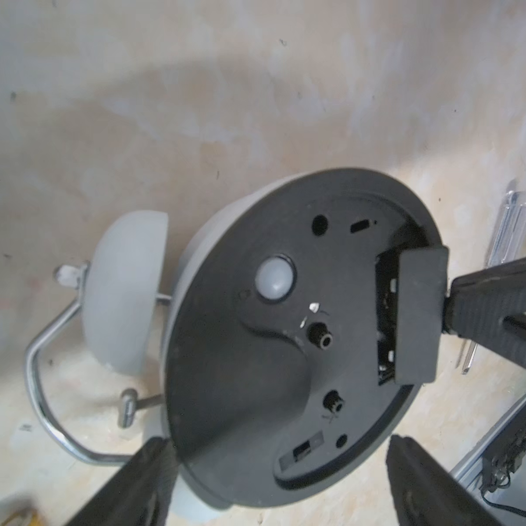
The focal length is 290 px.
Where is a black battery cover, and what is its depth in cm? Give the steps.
Location: (417, 314)
Opposite edges: (417, 384), (423, 247)
Apparent size = √((423 − 417)² + (384 − 247)²) = 137 px
Physical size ≈ 4.8 cm
Depth = focal length × physical size ÷ apparent size = 290 × 4.8 ÷ 137 = 10.2 cm
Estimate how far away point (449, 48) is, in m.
0.158
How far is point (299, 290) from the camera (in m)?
0.085
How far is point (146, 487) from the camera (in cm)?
7.6
